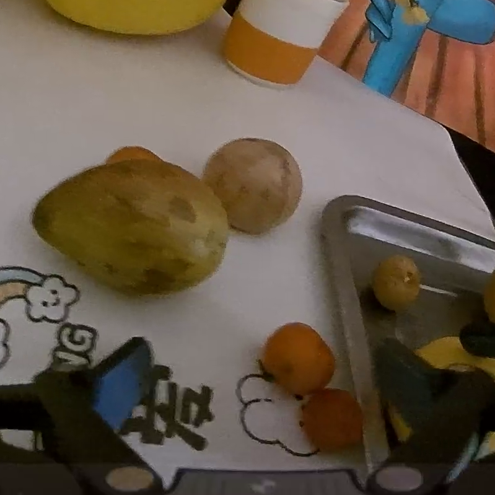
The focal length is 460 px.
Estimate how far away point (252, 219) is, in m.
0.226
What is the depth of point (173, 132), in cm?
27.4
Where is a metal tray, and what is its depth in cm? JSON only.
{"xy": [362, 230], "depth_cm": 28.1}
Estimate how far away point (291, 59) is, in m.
0.360
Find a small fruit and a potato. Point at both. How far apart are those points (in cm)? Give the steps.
Small fruit: pixel (297, 356), depth ≈ 17.0 cm
Potato: pixel (255, 177), depth ≈ 21.8 cm
Gap in the image plane ≈ 7.5 cm
Depth gap = 21.8 − 17.0 = 4.8 cm
Straight-line distance = √(gap in the image plane² + depth gap²) = √(7.5² + 4.8²) = 8.9 cm
